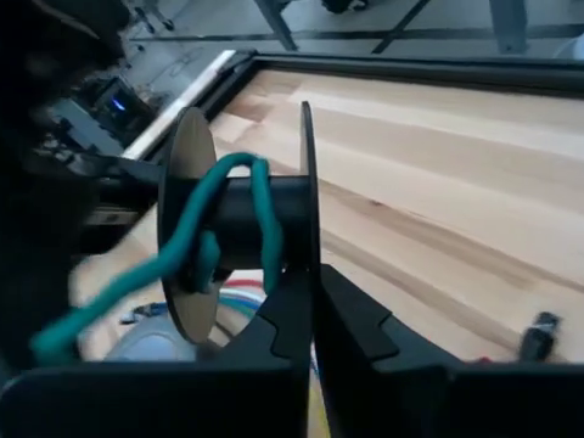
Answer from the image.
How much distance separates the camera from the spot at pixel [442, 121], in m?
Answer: 0.37 m
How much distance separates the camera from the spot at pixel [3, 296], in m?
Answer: 0.10 m
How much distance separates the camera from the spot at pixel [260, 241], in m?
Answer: 0.11 m
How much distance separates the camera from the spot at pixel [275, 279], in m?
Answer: 0.11 m
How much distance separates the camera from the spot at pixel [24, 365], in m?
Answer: 0.10 m
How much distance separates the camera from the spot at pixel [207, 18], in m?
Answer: 3.83 m
